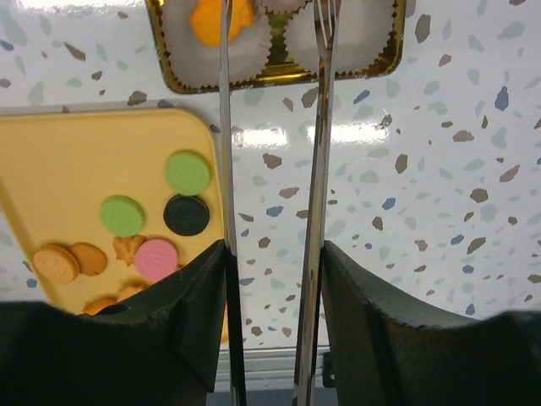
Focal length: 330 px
forward gap from the gripper tips along the tool axis to the black round - 12.6 cm
fingertip-to-orange cookie near (90, 257) distance - 29.7 cm
the black round left/right of gripper - Left
